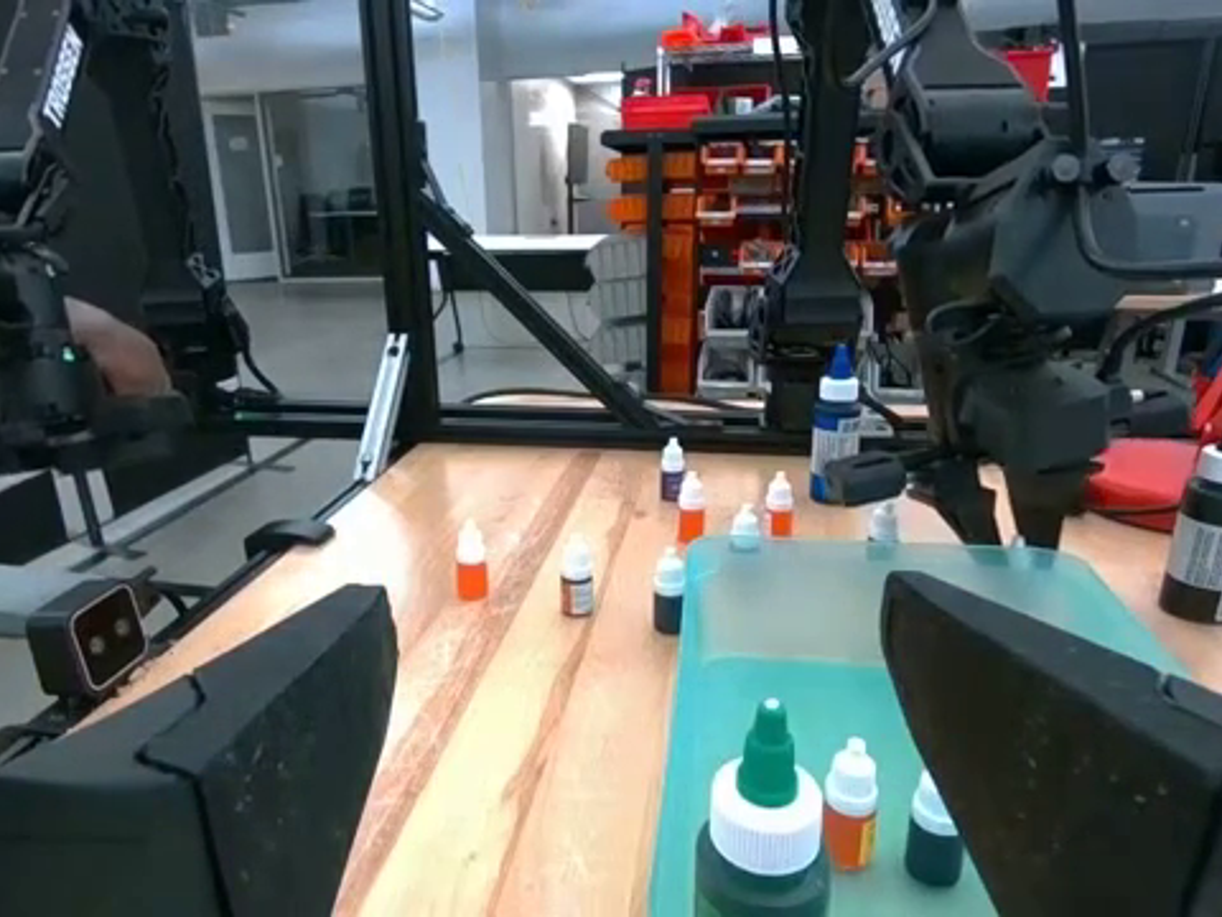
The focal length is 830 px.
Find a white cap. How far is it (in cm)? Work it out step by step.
Pixel: (851, 780)
Endpoints: (851, 739), (851, 816)
Apparent size = 816 - 739 = 77 px
Physical size ≈ 2.6 cm
Distance from the camera = focal length × physical size / apparent size = 830 × 2.6 / 77 = 28.0 cm
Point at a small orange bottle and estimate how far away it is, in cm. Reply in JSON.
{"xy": [472, 546], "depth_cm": 49.9}
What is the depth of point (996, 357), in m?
0.411
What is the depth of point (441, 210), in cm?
74.2
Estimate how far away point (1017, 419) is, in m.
0.386
